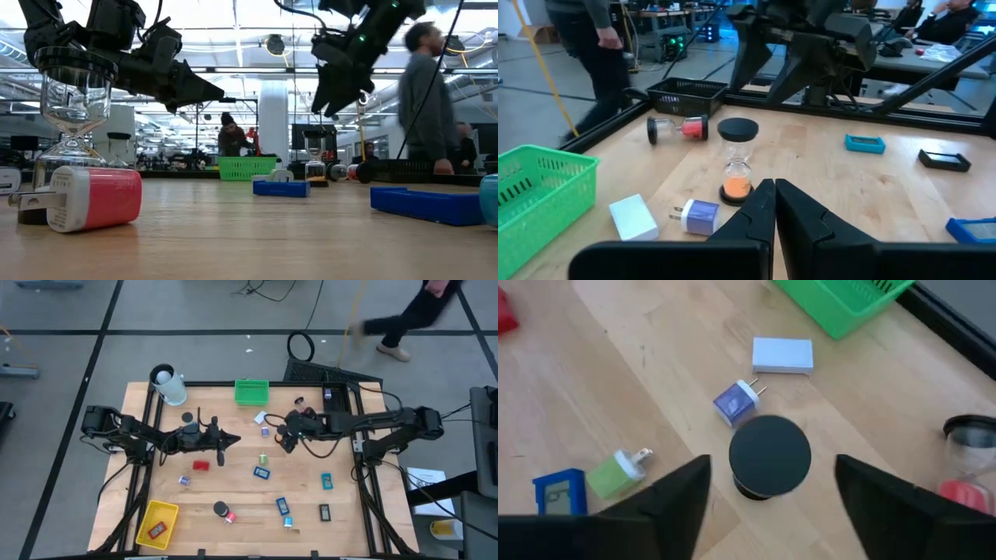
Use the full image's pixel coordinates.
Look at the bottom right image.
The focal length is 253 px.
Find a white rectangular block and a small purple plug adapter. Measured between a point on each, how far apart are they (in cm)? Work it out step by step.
White rectangular block: at (782, 355), depth ~ 25.8 cm
Small purple plug adapter: at (735, 403), depth ~ 22.7 cm
Difference across the image ~ 6.9 cm
Depth difference = 25.8 - 22.7 = 3.1 cm
Distance = sqrt(difference across the image**2 + depth difference**2) = sqrt(6.9**2 + 3.1**2) = 7.6 cm
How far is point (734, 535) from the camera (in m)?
0.22
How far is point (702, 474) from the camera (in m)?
0.09
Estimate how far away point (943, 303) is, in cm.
27.5
